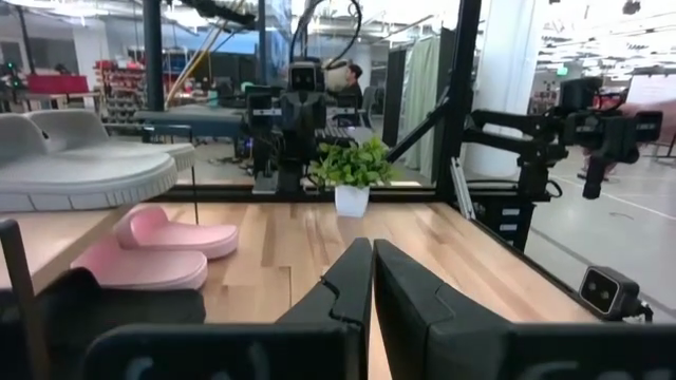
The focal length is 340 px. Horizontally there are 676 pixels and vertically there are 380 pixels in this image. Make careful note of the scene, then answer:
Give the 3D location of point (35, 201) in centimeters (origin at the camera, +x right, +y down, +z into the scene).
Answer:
(-23.3, 0.6, 25.8)

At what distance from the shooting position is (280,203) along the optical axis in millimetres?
753

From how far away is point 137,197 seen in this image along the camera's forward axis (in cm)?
28.5

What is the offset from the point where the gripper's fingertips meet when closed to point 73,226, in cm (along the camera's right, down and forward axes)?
(-20.0, 0.4, 13.1)

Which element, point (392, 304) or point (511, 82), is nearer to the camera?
point (392, 304)

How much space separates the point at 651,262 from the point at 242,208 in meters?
2.792

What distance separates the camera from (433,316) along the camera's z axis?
0.061m

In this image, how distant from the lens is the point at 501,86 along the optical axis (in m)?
3.767

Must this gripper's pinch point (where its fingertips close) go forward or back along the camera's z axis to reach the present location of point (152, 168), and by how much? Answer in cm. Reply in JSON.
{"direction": "forward", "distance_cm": 18.5}

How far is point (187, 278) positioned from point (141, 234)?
13.8 centimetres

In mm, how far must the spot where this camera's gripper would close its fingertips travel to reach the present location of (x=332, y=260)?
429

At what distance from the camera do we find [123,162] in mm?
306

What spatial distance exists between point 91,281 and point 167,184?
0.153m

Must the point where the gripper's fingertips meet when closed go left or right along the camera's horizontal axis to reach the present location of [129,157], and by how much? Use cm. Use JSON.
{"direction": "left", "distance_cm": 21.2}

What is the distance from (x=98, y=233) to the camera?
0.249 metres

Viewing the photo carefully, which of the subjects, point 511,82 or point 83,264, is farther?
point 511,82

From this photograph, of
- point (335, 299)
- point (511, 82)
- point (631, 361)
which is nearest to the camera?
point (631, 361)

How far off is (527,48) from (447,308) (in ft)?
14.124

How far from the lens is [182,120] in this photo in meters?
1.063

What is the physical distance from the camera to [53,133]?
37.6 cm

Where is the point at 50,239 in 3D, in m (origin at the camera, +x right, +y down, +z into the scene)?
(-0.190, 0.030, 0.221)

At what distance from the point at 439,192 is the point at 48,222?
2.432 ft

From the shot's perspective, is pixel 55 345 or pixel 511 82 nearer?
pixel 55 345

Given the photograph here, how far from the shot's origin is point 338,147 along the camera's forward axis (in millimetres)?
698

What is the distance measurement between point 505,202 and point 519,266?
0.359m

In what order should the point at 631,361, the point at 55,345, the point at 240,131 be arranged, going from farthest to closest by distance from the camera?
the point at 240,131 → the point at 55,345 → the point at 631,361

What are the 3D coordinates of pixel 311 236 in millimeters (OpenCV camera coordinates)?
(-52, 76, 600)
